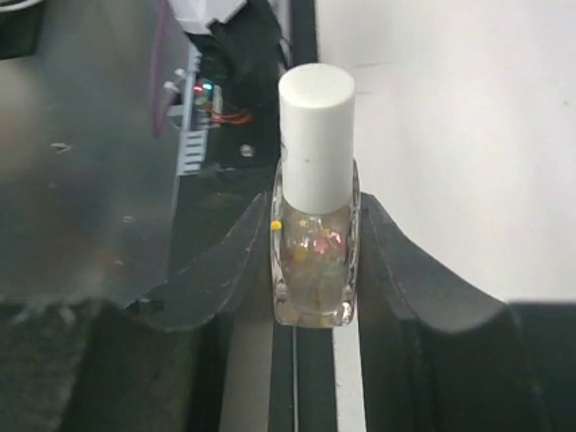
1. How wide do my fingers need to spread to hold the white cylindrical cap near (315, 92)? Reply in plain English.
The physical width of the white cylindrical cap near (315, 92) comes out to 15 millimetres.
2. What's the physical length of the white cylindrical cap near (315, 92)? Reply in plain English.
Physically, the white cylindrical cap near (315, 92) is about 33 millimetres in length.
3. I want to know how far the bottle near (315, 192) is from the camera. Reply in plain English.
Looking through the camera, the bottle near (315, 192) is about 117 millimetres away.
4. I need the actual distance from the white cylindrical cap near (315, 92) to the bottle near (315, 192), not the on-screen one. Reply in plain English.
The real-world distance between the white cylindrical cap near (315, 92) and the bottle near (315, 192) is approximately 23 millimetres.
